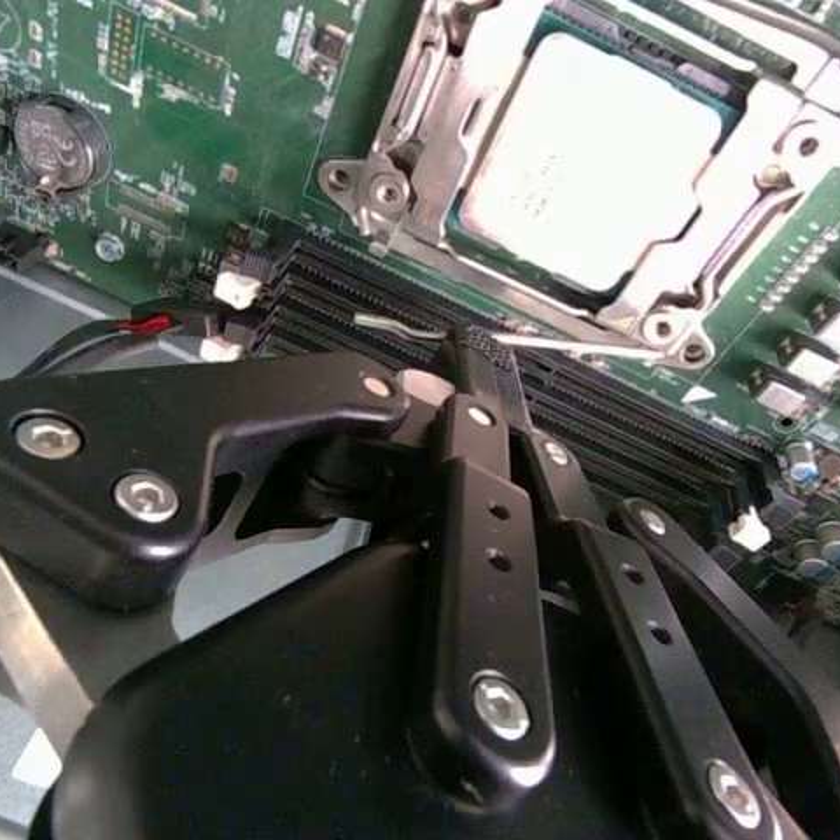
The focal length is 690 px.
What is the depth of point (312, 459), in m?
0.109
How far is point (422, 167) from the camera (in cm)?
14.6
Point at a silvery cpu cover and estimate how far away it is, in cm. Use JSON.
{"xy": [419, 109], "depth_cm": 13.9}
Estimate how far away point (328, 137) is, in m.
0.154
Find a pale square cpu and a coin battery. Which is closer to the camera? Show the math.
Pale square cpu: pixel (592, 154), depth ≈ 13.6 cm
Coin battery: pixel (51, 140), depth ≈ 16.2 cm
Comparison: 13.6 < 16.2
Closer to the camera: pale square cpu
